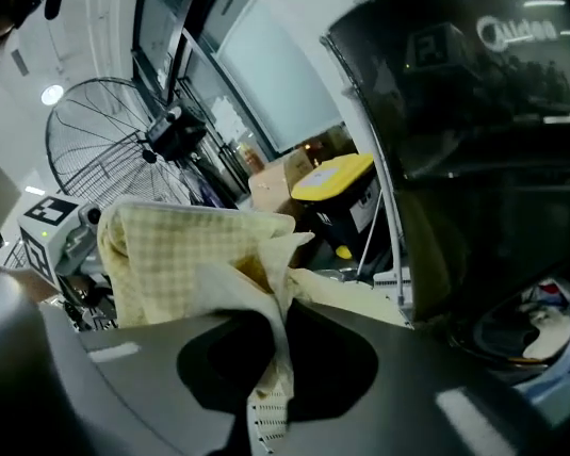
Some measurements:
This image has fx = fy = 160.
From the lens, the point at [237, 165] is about 2.069 metres away.
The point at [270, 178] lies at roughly 1.143 metres from the camera.
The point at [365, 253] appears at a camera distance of 0.717 metres.
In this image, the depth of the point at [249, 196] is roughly 1.470 metres.
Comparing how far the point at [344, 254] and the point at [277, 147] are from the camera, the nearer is the point at [344, 254].
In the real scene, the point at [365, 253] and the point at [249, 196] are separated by 1.115 metres, point to point.
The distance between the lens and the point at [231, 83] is 1.190 metres.
